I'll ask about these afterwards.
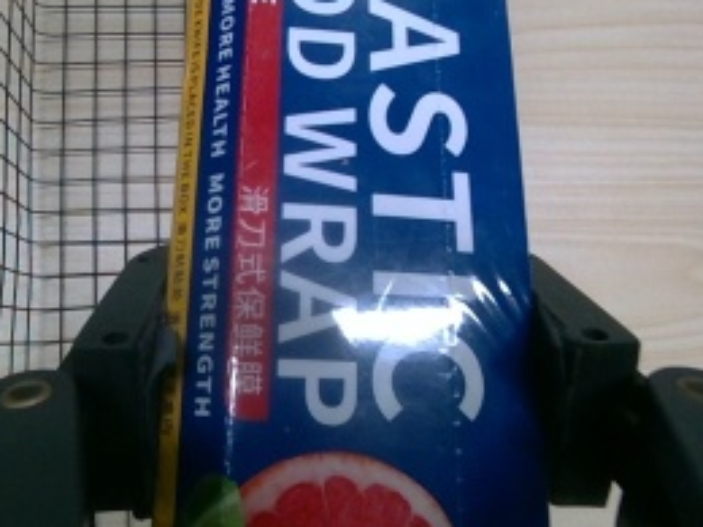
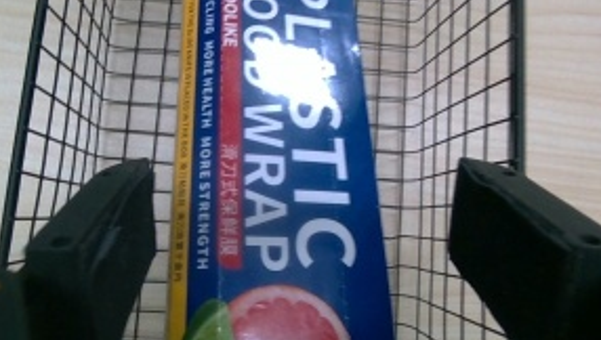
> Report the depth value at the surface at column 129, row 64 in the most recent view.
About 20.3 centimetres
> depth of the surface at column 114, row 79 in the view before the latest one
About 23.9 centimetres
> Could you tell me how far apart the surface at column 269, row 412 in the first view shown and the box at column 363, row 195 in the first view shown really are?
About 3.2 centimetres
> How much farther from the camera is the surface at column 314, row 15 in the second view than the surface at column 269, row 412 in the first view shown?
5.5 centimetres
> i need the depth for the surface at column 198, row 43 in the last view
About 11.7 centimetres
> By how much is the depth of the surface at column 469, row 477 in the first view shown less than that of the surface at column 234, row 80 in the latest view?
3.6 centimetres
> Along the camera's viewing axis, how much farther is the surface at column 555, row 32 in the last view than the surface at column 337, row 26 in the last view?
About 11.8 centimetres
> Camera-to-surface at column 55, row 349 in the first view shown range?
About 22.0 centimetres
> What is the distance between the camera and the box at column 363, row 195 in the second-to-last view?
About 8.4 centimetres
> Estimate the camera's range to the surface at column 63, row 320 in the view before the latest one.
About 22.2 centimetres
